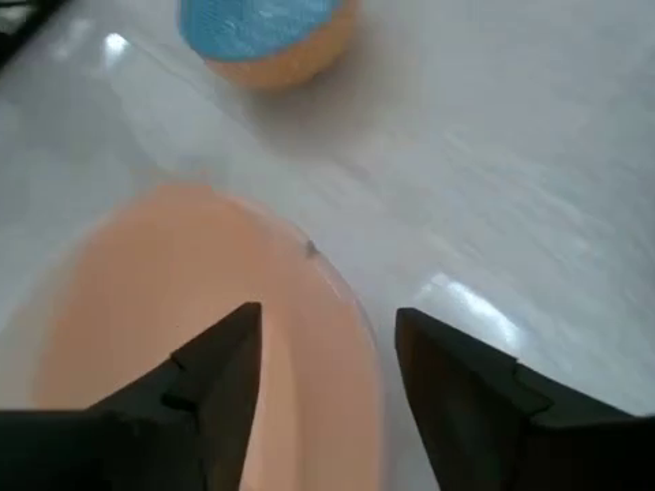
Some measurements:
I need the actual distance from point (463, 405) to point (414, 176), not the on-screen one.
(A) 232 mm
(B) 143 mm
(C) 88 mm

A

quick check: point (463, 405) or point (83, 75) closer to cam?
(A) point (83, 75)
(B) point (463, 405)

B

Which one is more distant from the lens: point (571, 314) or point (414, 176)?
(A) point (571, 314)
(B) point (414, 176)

B

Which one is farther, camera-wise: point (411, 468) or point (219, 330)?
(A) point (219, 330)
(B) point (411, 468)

B

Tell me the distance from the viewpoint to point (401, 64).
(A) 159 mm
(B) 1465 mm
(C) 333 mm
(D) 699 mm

C

